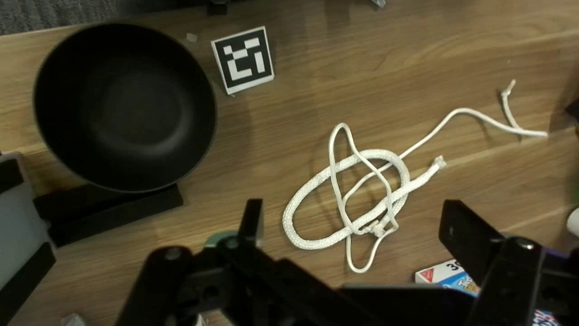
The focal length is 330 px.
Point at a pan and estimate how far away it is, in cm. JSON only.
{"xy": [125, 111], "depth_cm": 40.1}
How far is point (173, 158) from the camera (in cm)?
40.9
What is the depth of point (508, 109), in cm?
54.0
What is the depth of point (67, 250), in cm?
42.5
